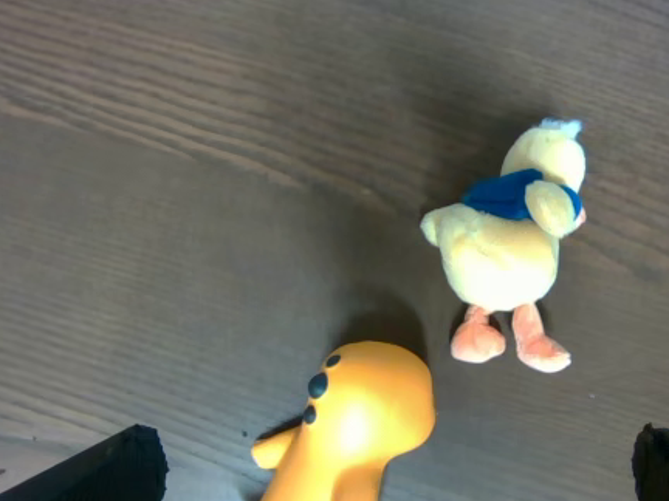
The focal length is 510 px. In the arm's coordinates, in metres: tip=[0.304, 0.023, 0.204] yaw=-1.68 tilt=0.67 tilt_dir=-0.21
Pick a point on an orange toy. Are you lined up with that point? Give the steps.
Orange toy: pixel (367, 422)
Where the gripper would land, going straight down: (365, 410)
Offset right in the picture ≈ 0.002 m
Offset up in the picture ≈ -0.006 m
Picture right, in the arm's axes = (cos(yaw), sin(yaw)) = (cos(-1.68), sin(-1.68)) = (-0.109, -0.994)
Picture up, in the arm's axes = (-sin(yaw), cos(yaw)) = (0.994, -0.109)
Move = offset right * picture right + offset up * picture up = 0.002 * (-0.109, -0.994) + (-0.006) * (0.994, -0.109) = (-0.006, -0.001) m
New position = tip + move = (0.304, 0.023) + (-0.006, -0.001) = (0.298, 0.022) m
Distance to move = sqrt((-0.006)^2 + (-0.001)^2) = 0.006 m
Lined up (within 0.02 m)? 0.006 < 0.02, so yes
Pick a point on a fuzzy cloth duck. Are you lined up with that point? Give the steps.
Fuzzy cloth duck: pixel (494, 232)
Where the gripper would land, going straight down: (365, 410)
Offset right in the picture ≈ 0.066 m
Offset up in the picture ≈ 0.091 m
Picture right, in the arm's axes = (cos(yaw), sin(yaw)) = (cos(-1.68), sin(-1.68)) = (-0.109, -0.994)
Picture up, in the arm's axes = (-sin(yaw), cos(yaw)) = (0.994, -0.109)
Move = offset right * picture right + offset up * picture up = 0.066 * (-0.109, -0.994) + 0.091 * (0.994, -0.109) = (0.083, -0.076) m
New position = tip + move = (0.304, 0.023) + (0.083, -0.076) = (0.387, -0.053) m
Distance to move = sqrt(0.083^2 + (-0.076)^2) = 0.113 m
Lined up (within 0.02 m)? 0.113 >= 0.02, so no
